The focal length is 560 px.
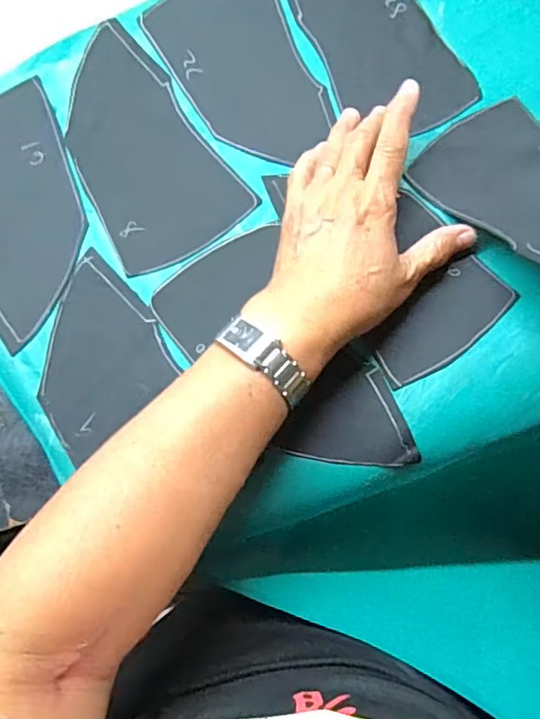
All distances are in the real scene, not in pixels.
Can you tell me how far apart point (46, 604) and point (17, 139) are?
29.6 cm

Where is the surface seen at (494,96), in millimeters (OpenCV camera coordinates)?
(154, -179, 375)

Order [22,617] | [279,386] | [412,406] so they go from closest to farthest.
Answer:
[22,617] < [279,386] < [412,406]

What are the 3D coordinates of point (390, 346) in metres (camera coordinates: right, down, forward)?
(0.077, -0.008, 0.349)

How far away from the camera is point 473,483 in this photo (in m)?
0.45

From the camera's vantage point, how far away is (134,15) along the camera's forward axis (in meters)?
0.39

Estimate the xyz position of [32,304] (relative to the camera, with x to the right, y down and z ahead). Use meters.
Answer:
(-0.149, -0.034, 0.362)

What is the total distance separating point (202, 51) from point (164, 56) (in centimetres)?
2.6

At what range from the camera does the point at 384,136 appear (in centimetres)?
33.4

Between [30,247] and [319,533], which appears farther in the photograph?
[319,533]

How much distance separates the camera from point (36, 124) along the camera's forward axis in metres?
0.39

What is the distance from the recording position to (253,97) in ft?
1.27

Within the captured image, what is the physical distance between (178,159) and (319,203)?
0.11m

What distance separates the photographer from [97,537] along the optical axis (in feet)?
0.82

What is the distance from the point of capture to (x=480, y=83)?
37.7 cm

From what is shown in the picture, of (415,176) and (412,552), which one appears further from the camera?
(412,552)

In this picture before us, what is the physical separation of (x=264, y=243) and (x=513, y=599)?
1.113 feet

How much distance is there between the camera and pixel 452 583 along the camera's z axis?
44.2cm

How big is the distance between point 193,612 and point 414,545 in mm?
181

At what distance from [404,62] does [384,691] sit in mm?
397

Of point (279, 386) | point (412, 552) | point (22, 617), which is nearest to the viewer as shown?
point (22, 617)

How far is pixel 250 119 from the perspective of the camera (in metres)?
0.39
